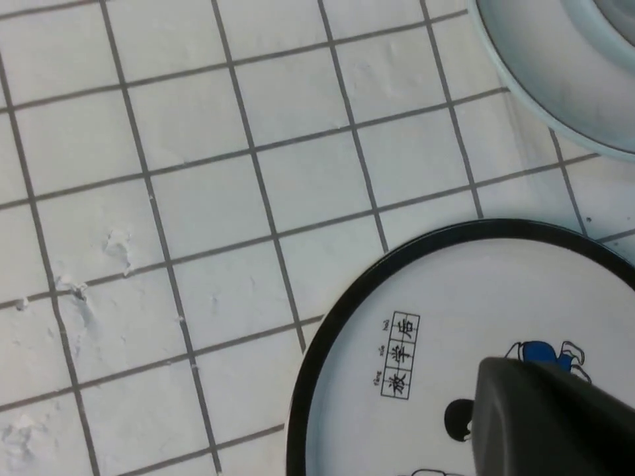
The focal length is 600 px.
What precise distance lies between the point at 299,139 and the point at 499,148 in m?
0.093

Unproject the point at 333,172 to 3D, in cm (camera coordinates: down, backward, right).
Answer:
(-2.9, -26.7, 0.7)

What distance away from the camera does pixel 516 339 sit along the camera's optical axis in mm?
268

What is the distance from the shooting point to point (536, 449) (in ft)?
0.278

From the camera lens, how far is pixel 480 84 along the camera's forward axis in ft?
0.923

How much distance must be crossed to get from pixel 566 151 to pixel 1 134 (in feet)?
0.822

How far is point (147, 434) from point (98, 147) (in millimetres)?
121

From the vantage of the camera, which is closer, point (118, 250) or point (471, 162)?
point (118, 250)

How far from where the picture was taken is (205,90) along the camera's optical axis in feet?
0.854

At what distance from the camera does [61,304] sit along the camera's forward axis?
24.2 centimetres

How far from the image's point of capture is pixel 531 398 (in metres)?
0.098

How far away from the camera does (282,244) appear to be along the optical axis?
260mm

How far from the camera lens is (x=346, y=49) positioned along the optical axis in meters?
0.273

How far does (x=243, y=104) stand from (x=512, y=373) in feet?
0.619

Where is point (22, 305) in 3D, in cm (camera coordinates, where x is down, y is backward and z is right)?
(2.8, -24.0, -12.0)

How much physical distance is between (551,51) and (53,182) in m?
0.227

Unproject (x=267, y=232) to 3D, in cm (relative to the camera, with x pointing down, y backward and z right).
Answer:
(-0.2, -25.9, -2.2)

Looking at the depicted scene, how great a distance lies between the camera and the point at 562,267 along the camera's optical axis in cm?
26.4

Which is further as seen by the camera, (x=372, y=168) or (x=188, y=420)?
(x=372, y=168)

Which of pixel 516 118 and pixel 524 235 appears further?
pixel 516 118

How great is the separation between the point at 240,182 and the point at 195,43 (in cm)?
6.4
